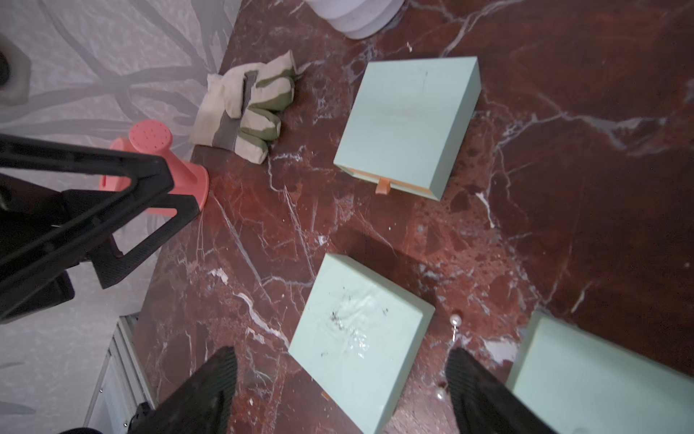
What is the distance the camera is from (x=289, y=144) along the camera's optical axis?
321 mm

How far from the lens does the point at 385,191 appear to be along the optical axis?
0.688 feet

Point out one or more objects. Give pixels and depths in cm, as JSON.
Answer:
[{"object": "cloth glove", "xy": [248, 113], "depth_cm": 36.4}]

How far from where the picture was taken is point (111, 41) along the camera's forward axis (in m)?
0.413

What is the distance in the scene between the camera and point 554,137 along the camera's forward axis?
167 mm

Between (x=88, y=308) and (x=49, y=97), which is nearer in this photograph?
(x=49, y=97)

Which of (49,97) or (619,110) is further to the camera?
(49,97)

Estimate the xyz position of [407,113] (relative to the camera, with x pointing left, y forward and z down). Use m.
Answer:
(-0.055, 0.192, -0.077)

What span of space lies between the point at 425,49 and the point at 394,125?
9.6cm

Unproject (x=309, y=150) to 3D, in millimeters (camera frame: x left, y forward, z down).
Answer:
(36, 299, -77)

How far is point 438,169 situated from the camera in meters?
0.177

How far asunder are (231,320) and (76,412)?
556mm

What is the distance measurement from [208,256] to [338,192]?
0.823 feet

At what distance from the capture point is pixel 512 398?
68 millimetres

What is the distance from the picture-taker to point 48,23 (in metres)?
0.362

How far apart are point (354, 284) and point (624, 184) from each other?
17.8 cm

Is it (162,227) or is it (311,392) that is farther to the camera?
(311,392)

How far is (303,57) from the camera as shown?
0.335m
